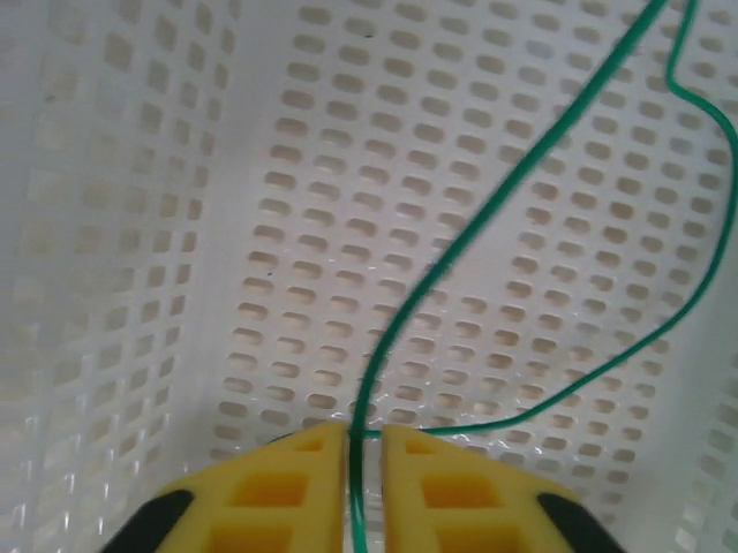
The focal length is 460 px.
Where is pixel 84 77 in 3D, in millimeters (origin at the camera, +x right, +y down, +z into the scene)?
(-55, -40, 89)

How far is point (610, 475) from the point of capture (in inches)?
7.28

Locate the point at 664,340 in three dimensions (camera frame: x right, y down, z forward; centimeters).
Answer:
(12.1, 2.4, 17.9)

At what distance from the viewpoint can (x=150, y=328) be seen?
0.133 meters

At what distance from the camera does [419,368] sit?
0.172 meters

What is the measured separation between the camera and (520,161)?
0.535 feet

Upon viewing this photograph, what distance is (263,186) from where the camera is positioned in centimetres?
15.8

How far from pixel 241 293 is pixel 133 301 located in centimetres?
4.5

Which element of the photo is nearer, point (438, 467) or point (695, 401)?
point (438, 467)

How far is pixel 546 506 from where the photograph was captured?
0.061 m

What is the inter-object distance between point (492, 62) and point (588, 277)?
0.087 m

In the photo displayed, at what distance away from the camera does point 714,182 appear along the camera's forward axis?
6.76 inches

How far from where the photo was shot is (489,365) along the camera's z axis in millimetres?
174

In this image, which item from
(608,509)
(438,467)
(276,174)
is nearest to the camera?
(438,467)

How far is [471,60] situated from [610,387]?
0.136m

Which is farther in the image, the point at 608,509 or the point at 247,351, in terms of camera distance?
the point at 608,509

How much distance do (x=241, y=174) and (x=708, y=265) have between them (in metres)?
0.181

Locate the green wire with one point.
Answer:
[499, 196]

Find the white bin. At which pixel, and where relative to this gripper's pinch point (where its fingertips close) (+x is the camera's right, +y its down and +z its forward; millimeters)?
(150, 230), offset (-58, -48, 28)
